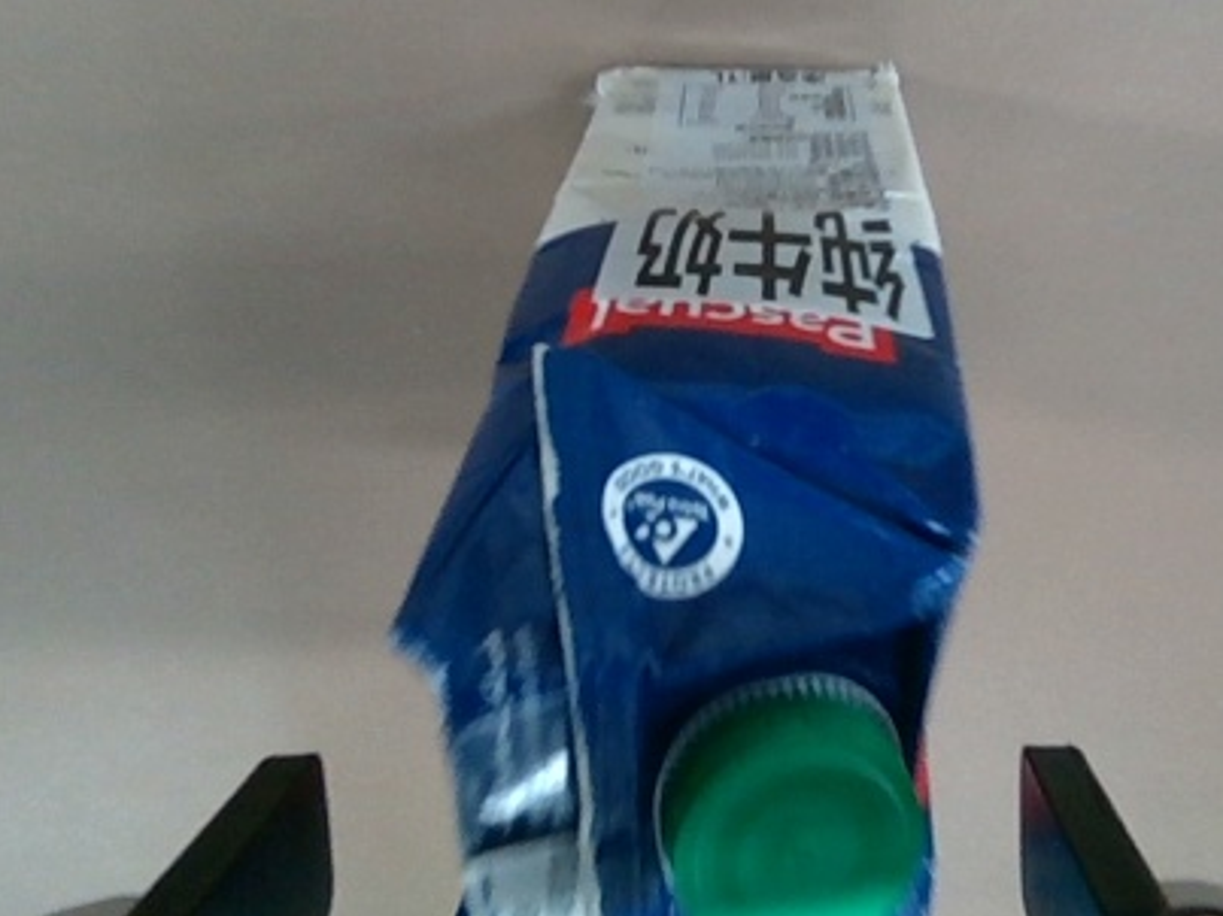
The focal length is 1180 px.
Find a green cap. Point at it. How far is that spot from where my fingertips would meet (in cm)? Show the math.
Where the fingertips would meet: at (676, 769), depth: about 16.4 cm
Green cap: at (790, 808), depth: about 12.4 cm
Ahead = object depth - fingertip depth = 12.4 - 16.4 = -4.0 cm
Right of the fingertips: about 1.5 cm
Down from the fingertips: about -1.0 cm
Total distance = sqrt(ahead^2 + right^2 + down^2) = sqrt((-4.0)^2 + 1.5^2 + (-1.0)^2) = 4.4 cm
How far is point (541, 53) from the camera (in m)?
0.291
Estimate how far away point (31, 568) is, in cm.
36.9
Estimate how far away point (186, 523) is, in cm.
35.9
